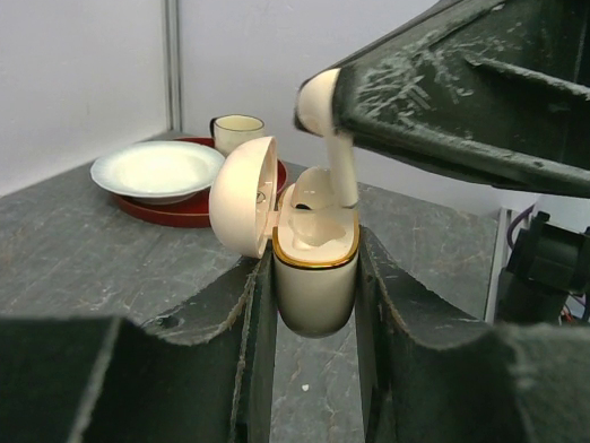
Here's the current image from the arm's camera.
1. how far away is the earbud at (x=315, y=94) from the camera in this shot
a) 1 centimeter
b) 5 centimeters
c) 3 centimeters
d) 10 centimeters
d) 10 centimeters
